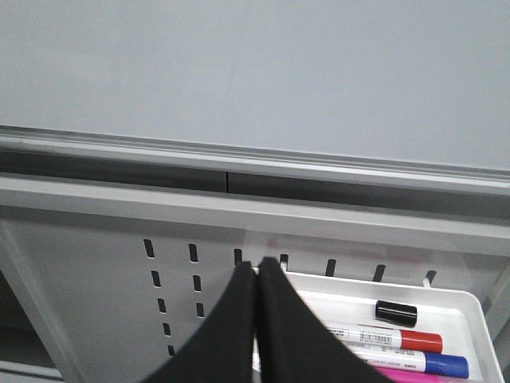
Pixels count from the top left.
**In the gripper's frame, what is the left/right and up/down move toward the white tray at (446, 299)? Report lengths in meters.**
0.168 meters right, 0.146 meters down

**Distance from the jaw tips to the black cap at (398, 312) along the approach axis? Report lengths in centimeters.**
17.7 centimeters

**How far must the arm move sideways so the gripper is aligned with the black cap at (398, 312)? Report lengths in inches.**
4.8 inches right

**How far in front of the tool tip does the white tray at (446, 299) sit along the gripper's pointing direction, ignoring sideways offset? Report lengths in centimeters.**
18.7 centimeters

